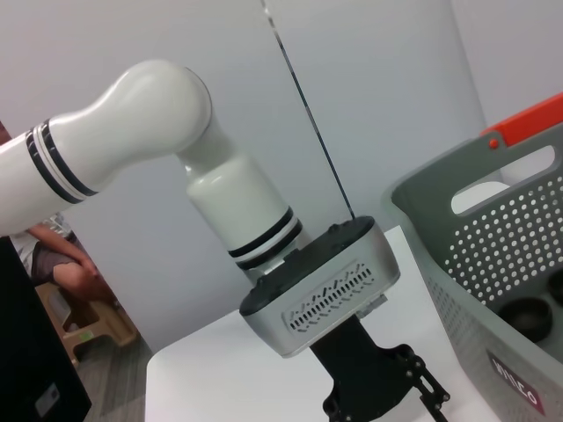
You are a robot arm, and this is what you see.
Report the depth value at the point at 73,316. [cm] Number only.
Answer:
250.2
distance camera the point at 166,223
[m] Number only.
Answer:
0.792
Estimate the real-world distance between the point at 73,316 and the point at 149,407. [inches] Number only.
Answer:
79.6
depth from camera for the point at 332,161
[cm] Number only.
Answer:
80.0
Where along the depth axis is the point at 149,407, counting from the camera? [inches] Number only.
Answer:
26.3
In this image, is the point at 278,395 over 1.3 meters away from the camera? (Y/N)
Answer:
N
